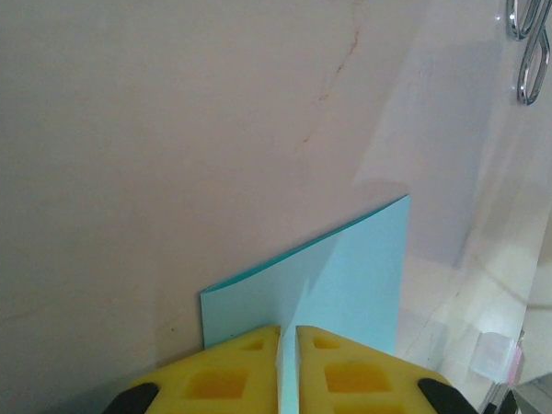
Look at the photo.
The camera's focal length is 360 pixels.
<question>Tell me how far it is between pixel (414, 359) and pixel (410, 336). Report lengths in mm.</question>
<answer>23 millimetres.</answer>
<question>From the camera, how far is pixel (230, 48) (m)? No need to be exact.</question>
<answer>0.07 metres.</answer>
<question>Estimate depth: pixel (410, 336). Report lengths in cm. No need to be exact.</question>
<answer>18 centimetres.</answer>
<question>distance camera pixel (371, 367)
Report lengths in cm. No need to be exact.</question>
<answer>7 centimetres.</answer>
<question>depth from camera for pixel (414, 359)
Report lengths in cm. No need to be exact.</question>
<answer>19 centimetres.</answer>
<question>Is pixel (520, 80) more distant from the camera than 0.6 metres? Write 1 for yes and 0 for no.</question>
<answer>0</answer>
